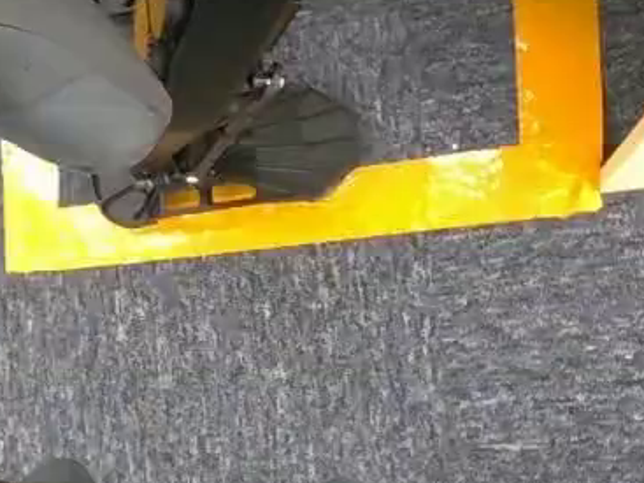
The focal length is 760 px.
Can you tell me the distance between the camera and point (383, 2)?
2.225 feet

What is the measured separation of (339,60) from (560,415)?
1.107ft

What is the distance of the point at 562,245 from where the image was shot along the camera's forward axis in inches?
24.94

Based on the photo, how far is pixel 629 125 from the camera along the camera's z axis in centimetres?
64.1

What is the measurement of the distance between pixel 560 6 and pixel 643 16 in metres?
0.059

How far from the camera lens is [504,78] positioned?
65.7 cm

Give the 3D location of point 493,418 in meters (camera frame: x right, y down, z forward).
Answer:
(0.131, 0.140, 0.620)

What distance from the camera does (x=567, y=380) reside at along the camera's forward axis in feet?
2.029

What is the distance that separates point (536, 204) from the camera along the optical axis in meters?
0.640

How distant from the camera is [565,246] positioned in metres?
0.633

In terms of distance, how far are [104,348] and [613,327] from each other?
41.6 centimetres

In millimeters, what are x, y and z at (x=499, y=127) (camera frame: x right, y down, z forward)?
(135, -88, 651)

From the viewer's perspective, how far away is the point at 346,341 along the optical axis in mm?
641

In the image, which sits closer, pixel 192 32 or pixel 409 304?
pixel 192 32

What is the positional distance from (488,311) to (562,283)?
5.7 centimetres

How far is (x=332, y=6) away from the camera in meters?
0.683

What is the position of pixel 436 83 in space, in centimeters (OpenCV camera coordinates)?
(8.8, -12.7, 66.3)

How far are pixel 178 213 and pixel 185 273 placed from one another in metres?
0.053

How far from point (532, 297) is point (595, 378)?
0.076 metres

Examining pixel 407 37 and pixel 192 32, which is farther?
pixel 407 37
